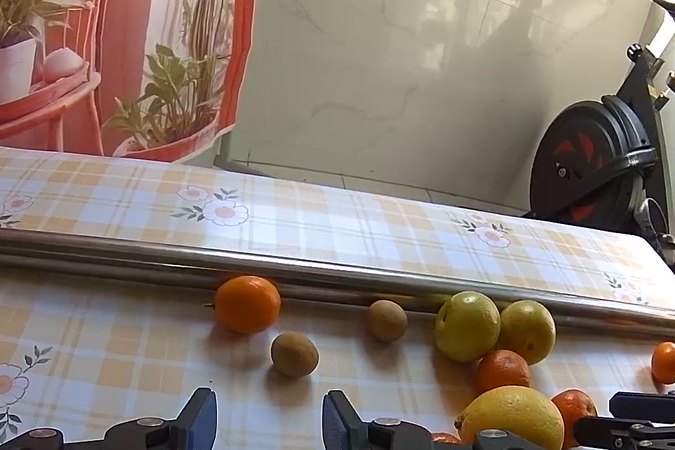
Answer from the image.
### I'm wondering whether the brown fruit at pixel (x=294, y=355) is less wide than 2 in.
Yep.

### Is it the yellow citrus at pixel (x=514, y=419) or the exercise bike at pixel (x=595, y=158) that's farther from the camera? Answer in a sentence.
The exercise bike is deeper.

### Measured side to side, is the orange at pixel (x=248, y=305) larger than 1 in?
Yep.

### Please report the distance between the lens and the orange at pixel (x=248, y=305). Answer in a sentence.
It's 11 in away.

